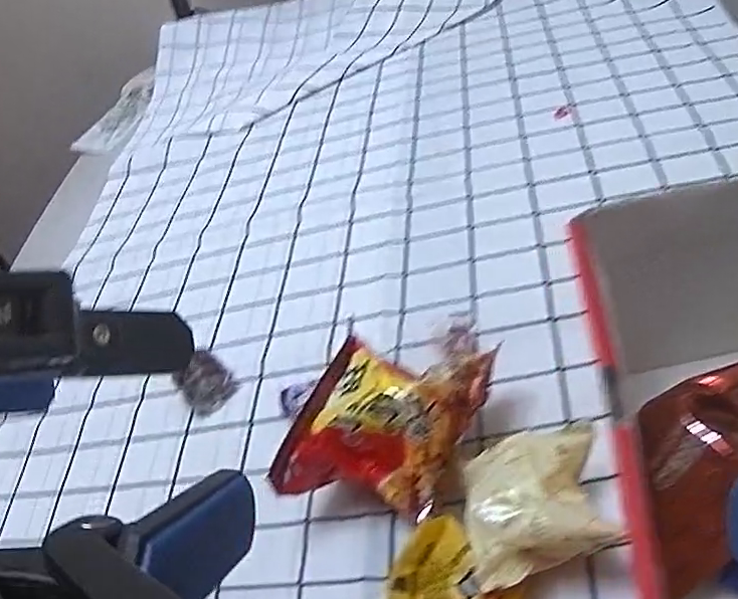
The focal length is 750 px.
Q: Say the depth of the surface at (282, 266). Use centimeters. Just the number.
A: 58.0
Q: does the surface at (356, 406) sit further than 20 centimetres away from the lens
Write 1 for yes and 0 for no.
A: 1
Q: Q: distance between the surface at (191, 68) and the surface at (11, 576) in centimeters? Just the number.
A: 97.0
